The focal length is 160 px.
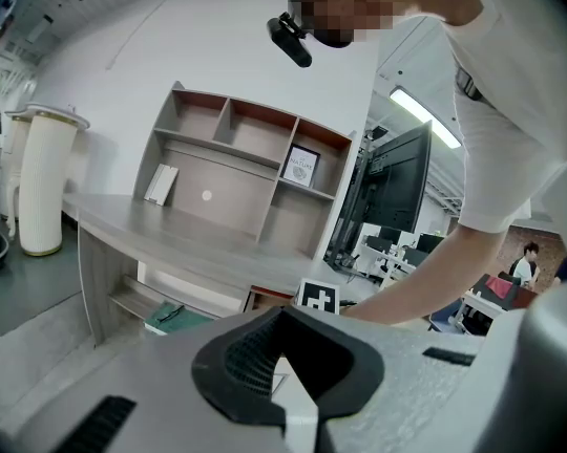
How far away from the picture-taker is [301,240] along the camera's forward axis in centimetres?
78.8

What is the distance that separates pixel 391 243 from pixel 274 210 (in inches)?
115.16

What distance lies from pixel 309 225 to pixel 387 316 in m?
0.610

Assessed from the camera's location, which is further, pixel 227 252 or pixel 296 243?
pixel 296 243

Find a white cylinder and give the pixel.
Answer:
(44, 184)

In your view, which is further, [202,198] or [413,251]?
[413,251]

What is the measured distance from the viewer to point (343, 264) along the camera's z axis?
4.064 feet

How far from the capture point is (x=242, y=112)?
65.4 cm

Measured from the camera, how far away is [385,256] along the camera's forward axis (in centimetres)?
266.9

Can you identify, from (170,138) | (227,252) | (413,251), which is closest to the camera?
(227,252)

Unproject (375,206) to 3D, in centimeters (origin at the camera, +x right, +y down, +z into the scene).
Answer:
(67.1, -15.1, 106.9)

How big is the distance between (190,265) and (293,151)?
2.107 feet

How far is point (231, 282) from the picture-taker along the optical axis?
13.10 inches

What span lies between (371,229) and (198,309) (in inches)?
161.81

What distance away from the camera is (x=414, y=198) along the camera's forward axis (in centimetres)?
73.4

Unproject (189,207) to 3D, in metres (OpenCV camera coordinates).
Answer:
(-0.468, -0.099, 0.718)

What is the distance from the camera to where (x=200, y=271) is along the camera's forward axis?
13.05 inches

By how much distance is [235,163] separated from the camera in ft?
2.301
